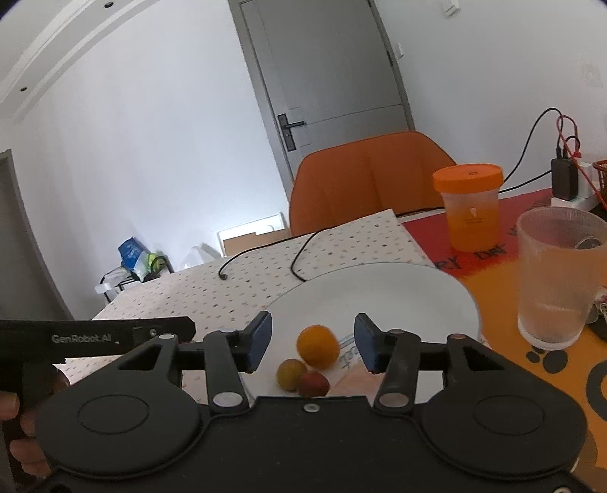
Tell me if the large round orange at 317,343 is wider than 2 cm. Return a boolean.
true

At what distance from the camera does the orange-lidded jar at 469,189 appear? Tell me briefly.
29.5 cm or so.

Between the white plate at 420,300 and the large round orange at 317,343, which is further from where the shot was taken? Tell me briefly.
The white plate.

How far is it from the large round orange at 317,343 over to the white plate at 420,300? Tell me briefly.
Approximately 10.7 cm.

Please tell me the depth of the yellowish fruit at 289,370 as seen from the camera. Answer in a sentence.
The camera is 20.6 cm from the yellowish fruit at 289,370.

